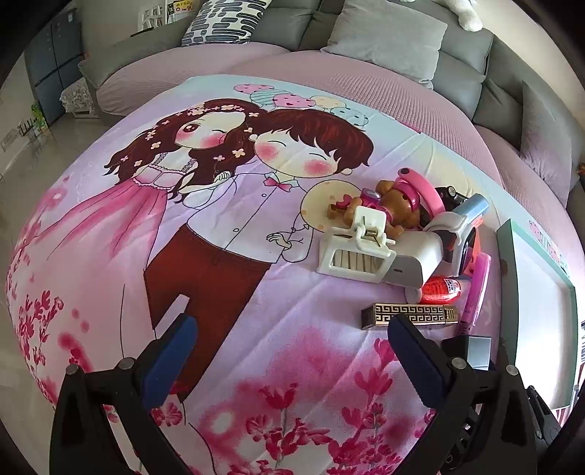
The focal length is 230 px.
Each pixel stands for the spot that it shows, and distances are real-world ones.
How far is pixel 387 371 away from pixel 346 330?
0.04 metres

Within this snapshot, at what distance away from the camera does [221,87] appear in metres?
0.30

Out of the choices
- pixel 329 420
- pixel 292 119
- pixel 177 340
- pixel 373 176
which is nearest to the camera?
pixel 177 340

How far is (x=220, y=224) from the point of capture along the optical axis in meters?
0.18

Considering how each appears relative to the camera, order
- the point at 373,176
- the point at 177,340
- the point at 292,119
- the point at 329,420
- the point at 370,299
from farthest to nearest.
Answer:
1. the point at 292,119
2. the point at 373,176
3. the point at 370,299
4. the point at 329,420
5. the point at 177,340

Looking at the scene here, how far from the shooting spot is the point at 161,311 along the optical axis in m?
0.14

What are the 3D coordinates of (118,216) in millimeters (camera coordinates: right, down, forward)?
(-166, -34, 167)

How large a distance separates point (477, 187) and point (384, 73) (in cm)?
49.9

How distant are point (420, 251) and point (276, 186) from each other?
0.448 feet

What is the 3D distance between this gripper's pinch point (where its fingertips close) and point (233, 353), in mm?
48

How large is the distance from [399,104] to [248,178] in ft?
1.32

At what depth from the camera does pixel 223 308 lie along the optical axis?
0.14 meters

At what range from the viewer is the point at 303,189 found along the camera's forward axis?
0.670ft

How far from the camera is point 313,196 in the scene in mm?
202

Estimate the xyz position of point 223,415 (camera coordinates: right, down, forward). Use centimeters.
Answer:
(-4.3, 10.4, 11.0)

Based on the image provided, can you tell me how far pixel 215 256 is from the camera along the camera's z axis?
16.1cm

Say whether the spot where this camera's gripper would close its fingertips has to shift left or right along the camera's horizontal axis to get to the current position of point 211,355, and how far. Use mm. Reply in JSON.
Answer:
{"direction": "left", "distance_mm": 51}

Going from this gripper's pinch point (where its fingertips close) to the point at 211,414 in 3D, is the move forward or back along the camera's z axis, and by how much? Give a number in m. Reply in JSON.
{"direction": "back", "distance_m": 0.022}

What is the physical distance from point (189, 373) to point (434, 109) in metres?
0.68

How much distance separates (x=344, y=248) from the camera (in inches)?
5.67

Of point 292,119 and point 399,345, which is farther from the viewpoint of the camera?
point 292,119

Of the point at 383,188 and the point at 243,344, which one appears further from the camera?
the point at 383,188

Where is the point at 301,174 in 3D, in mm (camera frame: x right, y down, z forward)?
(10, -76, 212)

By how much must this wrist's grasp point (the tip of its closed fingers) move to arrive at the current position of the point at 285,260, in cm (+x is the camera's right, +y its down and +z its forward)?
(-0.4, -2.8, 3.7)

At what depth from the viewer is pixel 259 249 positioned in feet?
0.56

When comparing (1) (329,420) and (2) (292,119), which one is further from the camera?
(2) (292,119)

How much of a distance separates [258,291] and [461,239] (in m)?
0.15
